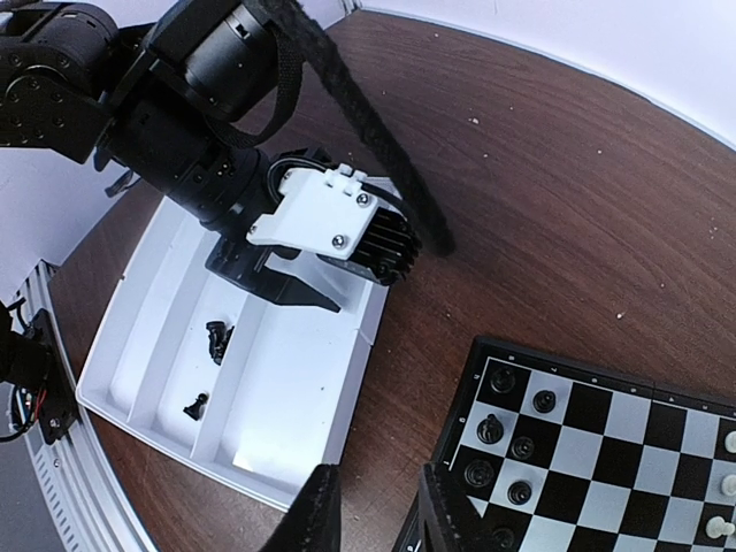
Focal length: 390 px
Prompt: fingertips to the white tray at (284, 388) under 0.09 m? Return a boolean.
Response: False

Prompt: Looking at the image, how far left or right of the fingertips is the small square black-and-grey checkered chessboard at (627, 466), in m? A rough figure will do. Digits only. Use signs: + is right.
Response: +0.17

Prompt: How distant is the black pawn at (489, 428) from the gripper fingertips, in m? A rough figure will do. Digits only.
Response: 0.16

Prompt: fingertips to the small square black-and-grey checkered chessboard, forward component along the tool axis only, in m? A rough figure will do. Digits only.
Response: 0.07

